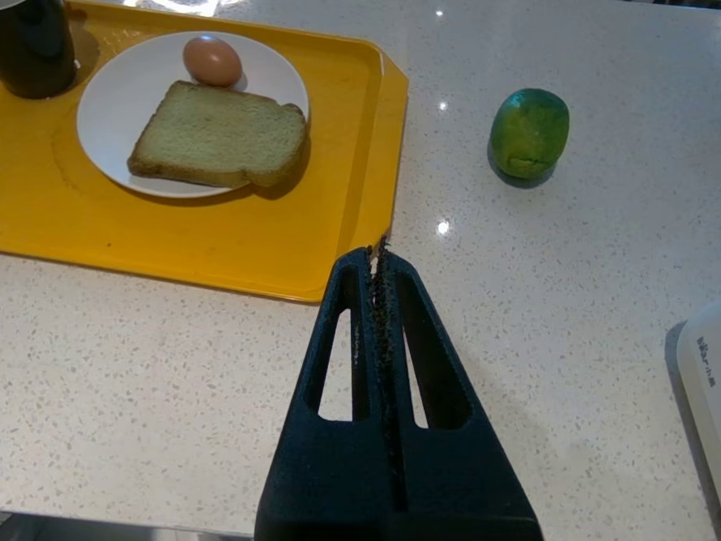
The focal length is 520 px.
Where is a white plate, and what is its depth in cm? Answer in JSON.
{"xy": [122, 95], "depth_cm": 47.2}
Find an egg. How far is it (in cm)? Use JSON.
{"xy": [209, 55], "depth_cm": 46.2}
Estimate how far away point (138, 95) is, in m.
0.474
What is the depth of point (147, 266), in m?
0.404
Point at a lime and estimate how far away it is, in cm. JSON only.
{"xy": [533, 120], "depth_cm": 41.6}
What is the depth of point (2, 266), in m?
0.401
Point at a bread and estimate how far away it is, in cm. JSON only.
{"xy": [219, 138], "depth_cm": 43.0}
